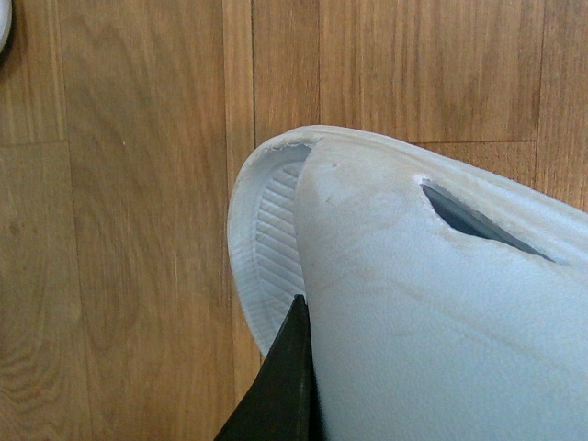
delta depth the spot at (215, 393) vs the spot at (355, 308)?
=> About 155 millimeters
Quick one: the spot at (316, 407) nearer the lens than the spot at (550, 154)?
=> Yes
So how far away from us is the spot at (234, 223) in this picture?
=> About 173 millimeters
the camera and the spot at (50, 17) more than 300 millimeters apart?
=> No
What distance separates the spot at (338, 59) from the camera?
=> About 188 millimeters
